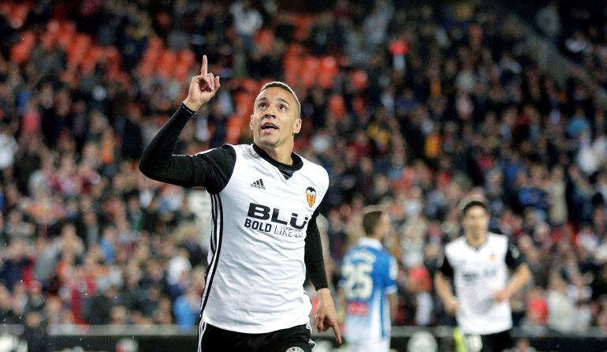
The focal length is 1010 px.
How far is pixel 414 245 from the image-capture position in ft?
53.8

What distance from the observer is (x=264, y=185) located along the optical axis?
18.2 ft

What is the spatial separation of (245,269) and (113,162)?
39.3 ft

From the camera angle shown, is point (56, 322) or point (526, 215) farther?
point (526, 215)

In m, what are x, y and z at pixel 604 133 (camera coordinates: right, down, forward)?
(6.20, -0.87, 20.77)

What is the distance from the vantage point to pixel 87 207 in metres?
15.8

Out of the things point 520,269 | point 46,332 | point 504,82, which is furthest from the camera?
point 504,82

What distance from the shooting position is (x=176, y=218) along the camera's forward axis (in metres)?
16.2

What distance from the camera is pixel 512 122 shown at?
21.2 m

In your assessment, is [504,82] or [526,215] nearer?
[526,215]

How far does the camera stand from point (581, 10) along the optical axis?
25359 mm

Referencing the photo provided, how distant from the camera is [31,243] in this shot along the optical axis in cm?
1515

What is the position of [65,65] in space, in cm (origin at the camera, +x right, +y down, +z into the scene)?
(-443, -206, 1869)

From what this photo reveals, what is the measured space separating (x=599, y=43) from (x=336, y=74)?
7040 millimetres

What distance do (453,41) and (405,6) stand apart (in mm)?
2798

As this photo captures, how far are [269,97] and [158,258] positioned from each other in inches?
392

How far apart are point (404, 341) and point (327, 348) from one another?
3.45ft

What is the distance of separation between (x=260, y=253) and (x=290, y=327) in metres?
0.45

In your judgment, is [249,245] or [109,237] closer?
[249,245]

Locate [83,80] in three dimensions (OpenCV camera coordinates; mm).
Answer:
(-4027, -1743, 18469)

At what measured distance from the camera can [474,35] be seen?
23.4 meters

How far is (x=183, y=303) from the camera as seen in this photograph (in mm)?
14633

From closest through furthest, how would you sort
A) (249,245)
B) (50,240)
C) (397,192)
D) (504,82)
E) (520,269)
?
1. (249,245)
2. (520,269)
3. (50,240)
4. (397,192)
5. (504,82)
